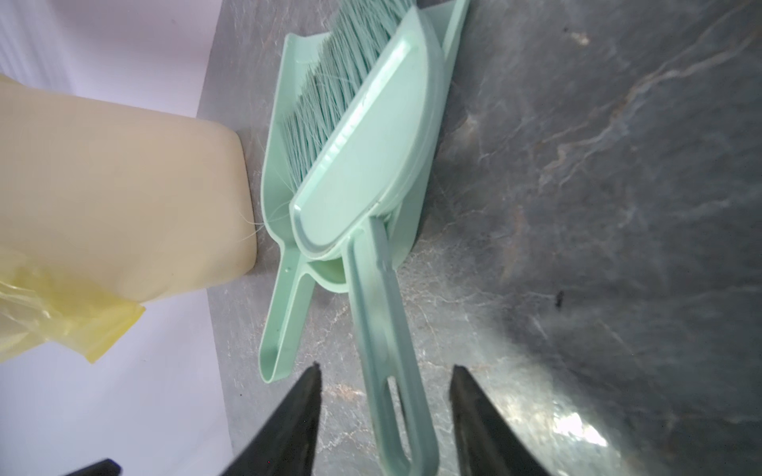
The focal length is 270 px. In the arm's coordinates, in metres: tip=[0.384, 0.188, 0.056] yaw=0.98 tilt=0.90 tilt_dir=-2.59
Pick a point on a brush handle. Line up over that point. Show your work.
Brush handle: pixel (387, 350)
Where the gripper would land: (382, 381)
Gap right in the picture ≈ 0.004 m
Gap up in the picture ≈ 0.014 m
Picture right, in the arm's axes = (cos(yaw), sin(yaw)) = (cos(0.98), sin(0.98)) = (0.557, 0.830)
Picture up, in the arm's axes = (-sin(yaw), cos(yaw)) = (-0.830, 0.557)
Move = gap right × picture right + gap up × picture up = 0.004 × (0.557, 0.830) + 0.014 × (-0.830, 0.557) = (-0.009, 0.011) m
New position = tip + move = (0.384, 0.188) + (-0.009, 0.011) = (0.375, 0.199) m
Length of the move = √((-0.009)² + 0.011²) = 0.014 m
Lined up before the move (within 0.02 m)? 0.014 < 0.02, so yes
